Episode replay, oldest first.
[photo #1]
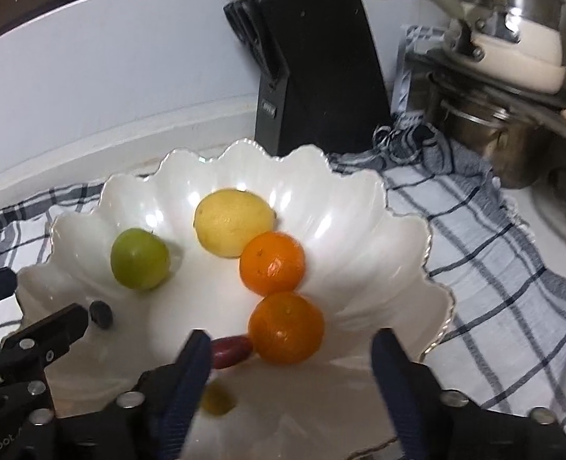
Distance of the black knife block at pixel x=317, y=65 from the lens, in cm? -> Approximately 30.7 centimeters.
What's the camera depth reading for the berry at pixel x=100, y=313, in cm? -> Approximately 21.3 centimeters.
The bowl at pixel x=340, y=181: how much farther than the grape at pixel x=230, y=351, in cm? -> Approximately 7.2 centimeters.
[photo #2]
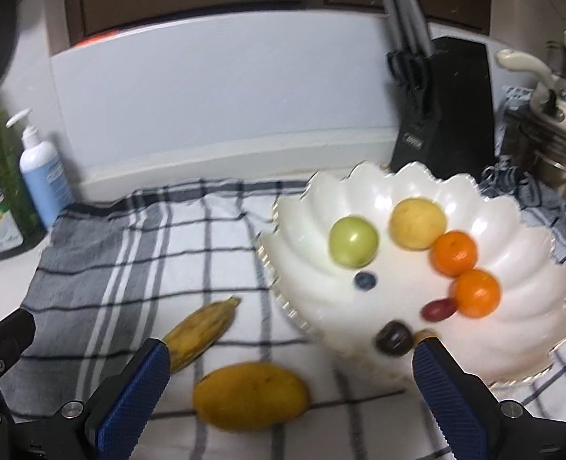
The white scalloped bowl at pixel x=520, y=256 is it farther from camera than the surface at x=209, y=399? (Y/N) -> Y.
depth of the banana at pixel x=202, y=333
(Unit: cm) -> Approximately 24.1 centimeters.
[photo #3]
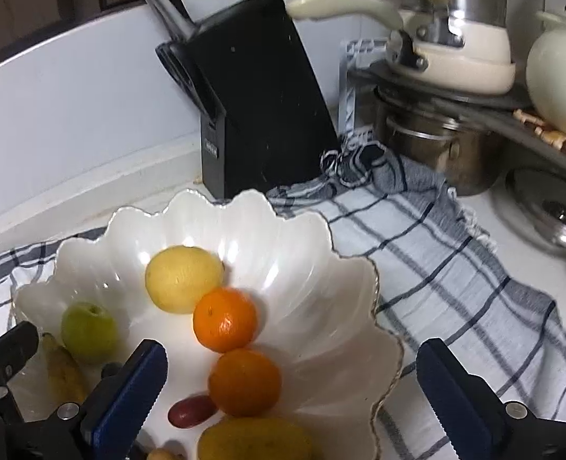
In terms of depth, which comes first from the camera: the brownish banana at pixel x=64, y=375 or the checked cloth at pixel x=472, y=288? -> The brownish banana.
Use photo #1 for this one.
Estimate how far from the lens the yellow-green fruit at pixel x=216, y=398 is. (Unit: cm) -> Approximately 17.4 centimeters.
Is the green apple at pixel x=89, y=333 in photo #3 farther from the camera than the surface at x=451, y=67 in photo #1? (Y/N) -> N.
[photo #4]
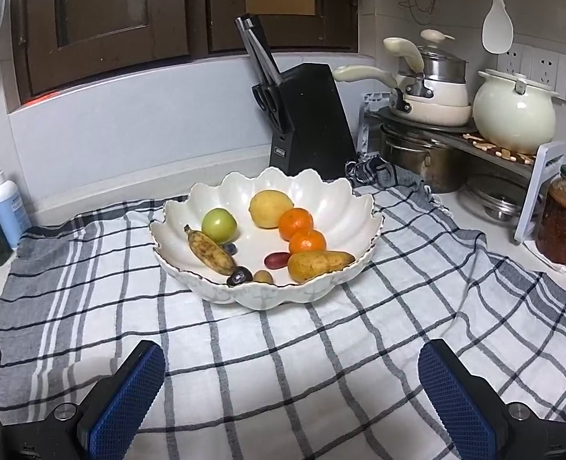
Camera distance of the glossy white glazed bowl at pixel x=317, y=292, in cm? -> Approximately 31.5 centimeters.
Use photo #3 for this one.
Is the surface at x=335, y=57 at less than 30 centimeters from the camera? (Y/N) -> N.
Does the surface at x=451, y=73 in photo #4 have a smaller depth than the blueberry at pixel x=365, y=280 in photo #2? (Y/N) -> N.
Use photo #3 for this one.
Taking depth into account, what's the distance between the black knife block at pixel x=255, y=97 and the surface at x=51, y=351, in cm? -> Approximately 29.5 centimeters.
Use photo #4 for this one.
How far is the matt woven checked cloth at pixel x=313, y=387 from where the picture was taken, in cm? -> Approximately 26.3 centimeters.
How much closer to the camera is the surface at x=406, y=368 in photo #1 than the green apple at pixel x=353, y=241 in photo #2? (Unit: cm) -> 21.0 centimeters.
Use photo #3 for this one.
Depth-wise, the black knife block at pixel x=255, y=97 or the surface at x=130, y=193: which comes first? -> The black knife block at pixel x=255, y=97.
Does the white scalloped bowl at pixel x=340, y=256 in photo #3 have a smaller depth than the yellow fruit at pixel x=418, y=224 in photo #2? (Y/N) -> Y.
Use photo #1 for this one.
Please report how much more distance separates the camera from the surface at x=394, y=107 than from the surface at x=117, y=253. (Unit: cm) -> Approximately 20.5 centimeters.
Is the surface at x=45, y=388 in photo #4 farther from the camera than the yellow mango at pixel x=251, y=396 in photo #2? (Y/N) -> Y.
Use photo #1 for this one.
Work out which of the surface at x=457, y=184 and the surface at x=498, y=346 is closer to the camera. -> The surface at x=498, y=346.
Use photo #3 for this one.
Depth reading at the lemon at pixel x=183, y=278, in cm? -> Approximately 23.1 centimeters.
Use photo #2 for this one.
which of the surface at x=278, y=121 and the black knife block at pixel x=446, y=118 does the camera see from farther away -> The surface at x=278, y=121.
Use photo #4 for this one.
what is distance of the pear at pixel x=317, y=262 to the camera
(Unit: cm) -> Approximately 34.3 centimeters.
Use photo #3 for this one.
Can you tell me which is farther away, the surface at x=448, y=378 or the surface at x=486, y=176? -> The surface at x=486, y=176.
